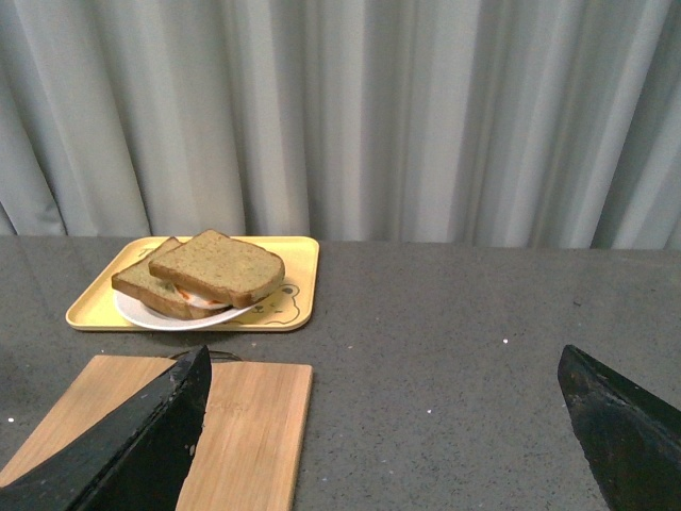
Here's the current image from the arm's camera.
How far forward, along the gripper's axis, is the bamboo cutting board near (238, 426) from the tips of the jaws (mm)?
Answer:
177 mm
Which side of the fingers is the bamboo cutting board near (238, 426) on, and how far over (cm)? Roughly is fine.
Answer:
left: 10 cm
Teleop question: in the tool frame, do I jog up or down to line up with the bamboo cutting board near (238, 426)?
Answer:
down
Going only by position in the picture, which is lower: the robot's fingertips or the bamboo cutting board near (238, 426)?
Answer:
the bamboo cutting board near (238, 426)
